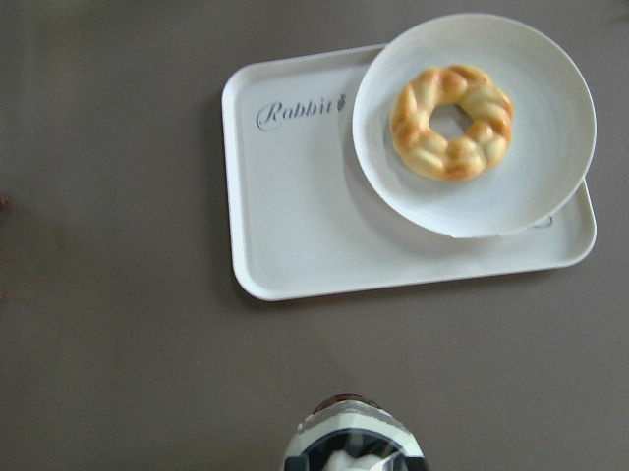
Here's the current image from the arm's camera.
Point (107, 55) appears at a camera distance of 46.8 centimeters.
Measured point to point, point (134, 62) and point (544, 65) are 39.4 centimeters apart.
The distance from the camera to point (466, 348) is 37.5 centimeters.
